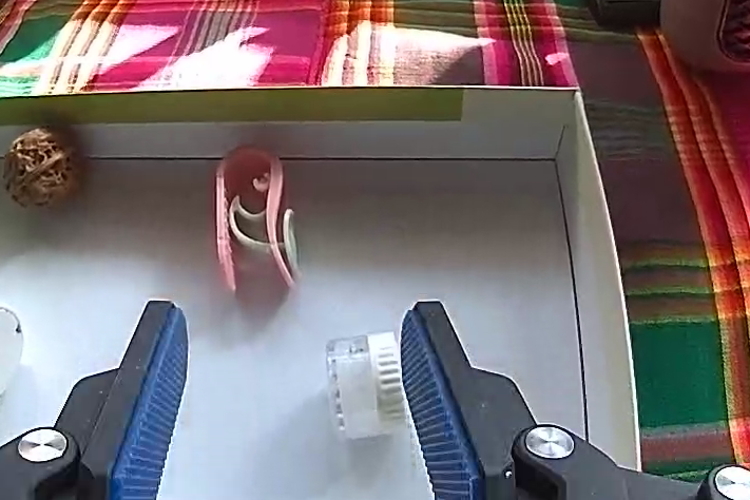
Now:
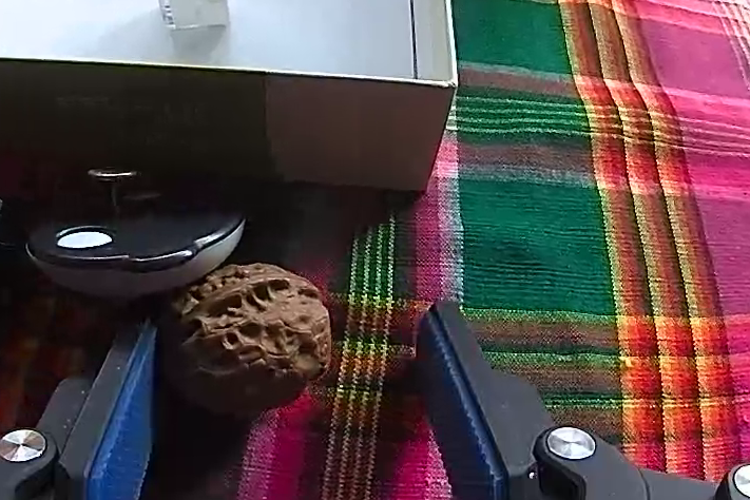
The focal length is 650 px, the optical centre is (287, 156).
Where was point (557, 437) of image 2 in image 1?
on the gripper
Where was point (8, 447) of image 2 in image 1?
on the gripper
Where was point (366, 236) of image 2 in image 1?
out of view
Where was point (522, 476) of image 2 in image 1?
on the gripper
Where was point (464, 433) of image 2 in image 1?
on the gripper
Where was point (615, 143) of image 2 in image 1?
out of view
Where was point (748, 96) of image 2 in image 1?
out of view
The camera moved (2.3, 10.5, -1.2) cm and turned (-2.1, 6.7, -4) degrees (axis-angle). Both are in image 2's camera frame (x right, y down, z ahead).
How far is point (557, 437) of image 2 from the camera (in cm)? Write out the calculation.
Same point in image 1: it moves with the camera, so can't triangulate
Depth by eye ≈ 7.6 cm
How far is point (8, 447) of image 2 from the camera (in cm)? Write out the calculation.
Same point in image 1: it moves with the camera, so can't triangulate
Depth by eye ≈ 7.4 cm
